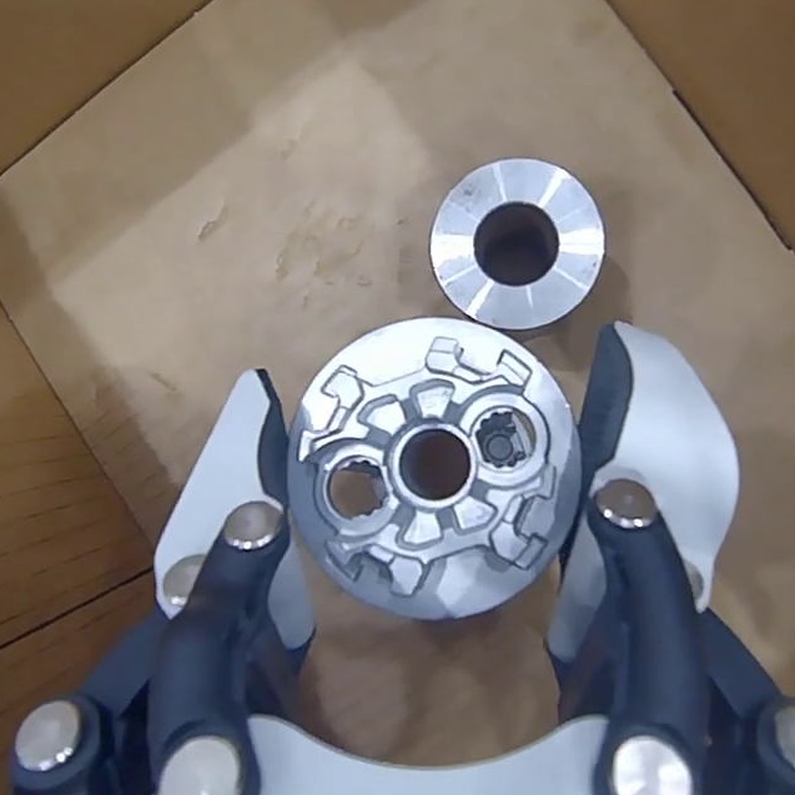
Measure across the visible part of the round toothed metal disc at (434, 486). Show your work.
Physical size ≈ 5.4 cm
Opposite edges: (434, 318), (434, 618)
Size in pixels = 618 - 318 = 300 px
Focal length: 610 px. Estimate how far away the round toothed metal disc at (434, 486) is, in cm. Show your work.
Distance from the camera = focal length · physical size / size in pixels = 610 · 5.4 / 300 = 11.0 cm
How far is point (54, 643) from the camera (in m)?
0.145
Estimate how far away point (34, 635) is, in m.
0.142
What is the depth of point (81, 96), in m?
0.192
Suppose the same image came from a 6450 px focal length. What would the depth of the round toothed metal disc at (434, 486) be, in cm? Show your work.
Distance from the camera = focal length · physical size / size in pixels = 6450 · 5.4 / 300 = 116.1 cm
